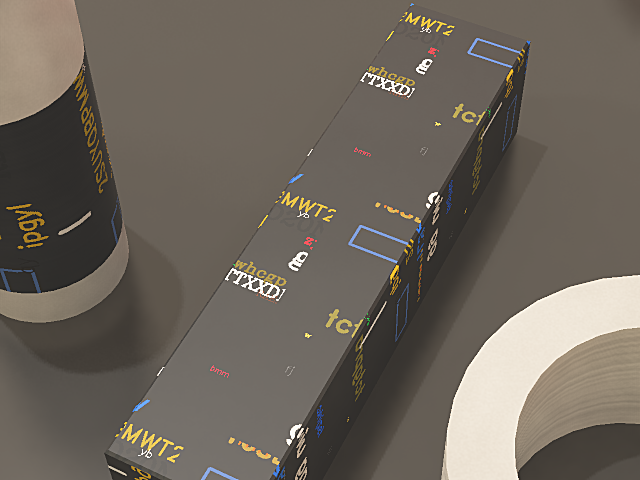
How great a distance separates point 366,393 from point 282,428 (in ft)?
0.177

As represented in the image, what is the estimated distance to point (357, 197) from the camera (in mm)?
356

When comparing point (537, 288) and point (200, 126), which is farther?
point (200, 126)

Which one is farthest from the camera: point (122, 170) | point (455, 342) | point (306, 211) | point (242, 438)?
point (122, 170)

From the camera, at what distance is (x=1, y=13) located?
30.0 centimetres

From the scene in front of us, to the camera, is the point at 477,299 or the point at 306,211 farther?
the point at 477,299

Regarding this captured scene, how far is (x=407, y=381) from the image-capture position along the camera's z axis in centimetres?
36.8

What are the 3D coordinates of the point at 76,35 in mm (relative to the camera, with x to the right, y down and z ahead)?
(-62, -52, 323)

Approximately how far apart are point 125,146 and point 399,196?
0.114 m

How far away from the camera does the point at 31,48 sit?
0.308 m

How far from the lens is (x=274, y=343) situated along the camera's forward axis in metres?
0.326

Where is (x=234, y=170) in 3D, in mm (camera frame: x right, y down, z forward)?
(-28, -23, 420)

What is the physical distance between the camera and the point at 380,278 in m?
0.338

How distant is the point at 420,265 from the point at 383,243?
0.023 meters

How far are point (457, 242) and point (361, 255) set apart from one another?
65mm

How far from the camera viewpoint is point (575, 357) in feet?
1.058

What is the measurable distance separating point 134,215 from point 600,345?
16.0 centimetres

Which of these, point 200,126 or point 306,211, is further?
point 200,126

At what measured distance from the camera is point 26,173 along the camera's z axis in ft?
1.091

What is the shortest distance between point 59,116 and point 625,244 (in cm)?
18.0

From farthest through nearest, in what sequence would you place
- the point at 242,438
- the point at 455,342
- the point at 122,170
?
the point at 122,170 → the point at 455,342 → the point at 242,438

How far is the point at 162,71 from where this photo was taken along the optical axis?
1.473ft

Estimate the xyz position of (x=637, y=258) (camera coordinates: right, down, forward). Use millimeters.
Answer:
(98, 6, 394)
